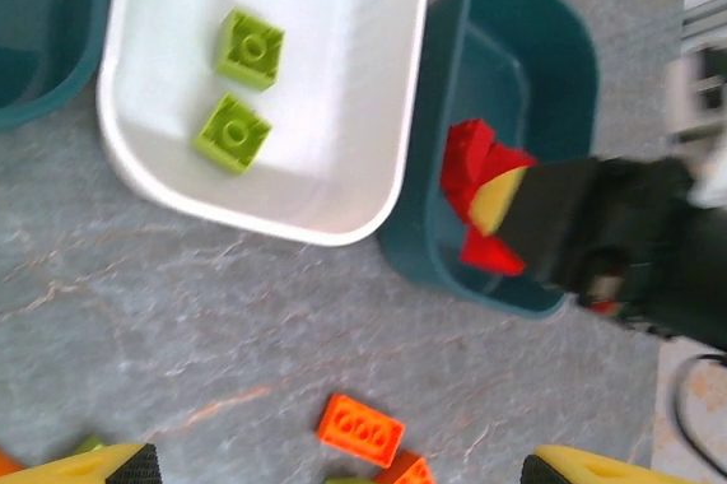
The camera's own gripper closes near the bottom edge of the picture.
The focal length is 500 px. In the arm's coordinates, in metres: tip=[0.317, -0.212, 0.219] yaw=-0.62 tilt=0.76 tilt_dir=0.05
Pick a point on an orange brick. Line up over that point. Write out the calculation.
Orange brick: at (355, 428)
Where the gripper would land: (108, 349)
Error right in the image ≈ 0.153 m
Error up in the image ≈ -0.066 m
Image right, in the arm's axes = (cos(yaw), sin(yaw)) = (cos(-0.62), sin(-0.62)) = (0.814, -0.581)
Image up, in the arm's axes = (-sin(yaw), cos(yaw)) = (0.581, 0.814)
Move = error right * image right + error up * image up = 0.153 * (0.814, -0.581) + (-0.066) * (0.581, 0.814) = (0.086, -0.143) m
Goal = tip + move = (0.317, -0.212) + (0.086, -0.143) = (0.403, -0.355) m
Length of the move = sqrt(0.086^2 + (-0.143)^2) = 0.167 m
Lined up to begin with (within 0.02 m)? 0.167 >= 0.02, so no
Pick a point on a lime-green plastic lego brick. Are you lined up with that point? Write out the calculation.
Lime-green plastic lego brick: at (233, 135)
Where the gripper would land: (108, 349)
Error right in the image ≈ 0.063 m
Error up in the image ≈ 0.116 m
Image right, in the arm's axes = (cos(yaw), sin(yaw)) = (cos(-0.62), sin(-0.62)) = (0.814, -0.581)
Image up, in the arm's axes = (-sin(yaw), cos(yaw)) = (0.581, 0.814)
Move = error right * image right + error up * image up = 0.063 * (0.814, -0.581) + 0.116 * (0.581, 0.814) = (0.119, 0.058) m
Goal = tip + move = (0.317, -0.212) + (0.119, 0.058) = (0.436, -0.154) m
Length of the move = sqrt(0.119^2 + 0.058^2) = 0.132 m
Lined up (within 0.02 m)? 0.132 >= 0.02, so no
